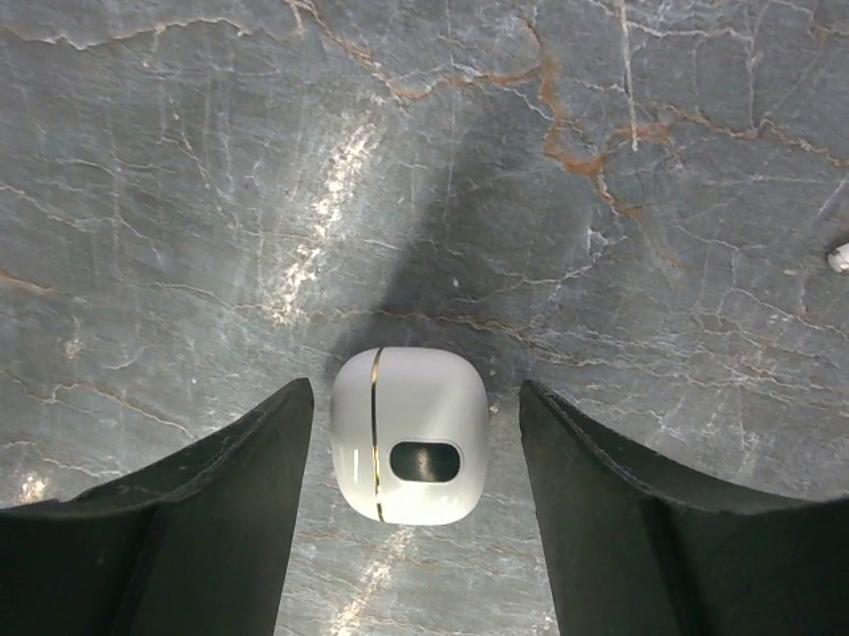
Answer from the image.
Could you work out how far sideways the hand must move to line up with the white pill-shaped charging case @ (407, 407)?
2 mm to the left.
